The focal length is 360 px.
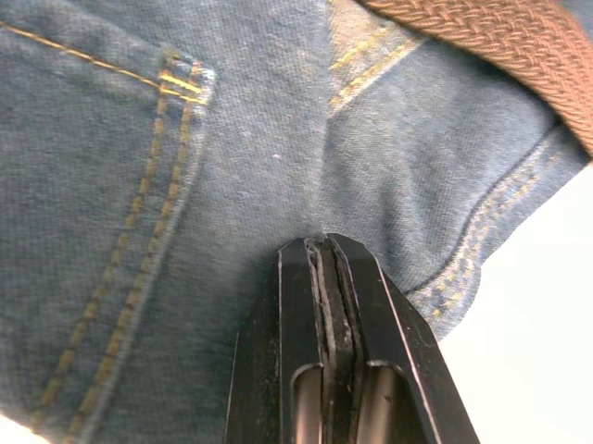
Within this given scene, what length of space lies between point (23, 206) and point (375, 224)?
8.4 cm

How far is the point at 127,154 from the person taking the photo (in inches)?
3.16

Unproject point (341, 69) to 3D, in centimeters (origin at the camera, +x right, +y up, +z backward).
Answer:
(1.3, 4.2, -10.1)

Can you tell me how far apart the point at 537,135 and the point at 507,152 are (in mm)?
16

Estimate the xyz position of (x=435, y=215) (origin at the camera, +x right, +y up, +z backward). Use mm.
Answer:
(42, 1, -106)

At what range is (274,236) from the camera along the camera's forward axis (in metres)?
0.09

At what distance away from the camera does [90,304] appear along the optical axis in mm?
75

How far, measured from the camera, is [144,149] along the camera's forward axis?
8.1cm

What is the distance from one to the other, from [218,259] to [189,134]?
3.0 centimetres

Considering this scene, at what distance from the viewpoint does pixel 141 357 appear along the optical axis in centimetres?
7.7

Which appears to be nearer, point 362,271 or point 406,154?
point 362,271

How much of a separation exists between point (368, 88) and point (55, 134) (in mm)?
81

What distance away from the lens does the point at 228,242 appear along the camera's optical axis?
0.284 ft

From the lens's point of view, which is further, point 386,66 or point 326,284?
point 386,66

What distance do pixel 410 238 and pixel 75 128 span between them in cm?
8.9

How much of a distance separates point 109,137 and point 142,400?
58 mm

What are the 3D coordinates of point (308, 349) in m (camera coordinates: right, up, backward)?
(0.002, -0.021, -0.057)

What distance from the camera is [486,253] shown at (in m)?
0.11

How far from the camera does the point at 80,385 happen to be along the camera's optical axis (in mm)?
72

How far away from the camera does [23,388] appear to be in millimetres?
68
